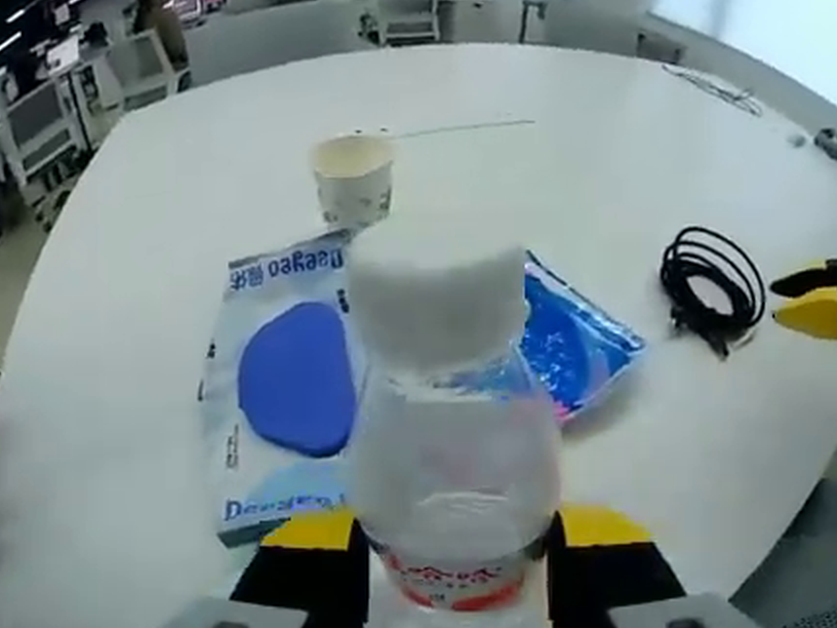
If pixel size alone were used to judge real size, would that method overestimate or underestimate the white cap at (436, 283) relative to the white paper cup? overestimate
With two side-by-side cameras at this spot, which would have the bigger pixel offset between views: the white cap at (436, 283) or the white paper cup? the white cap
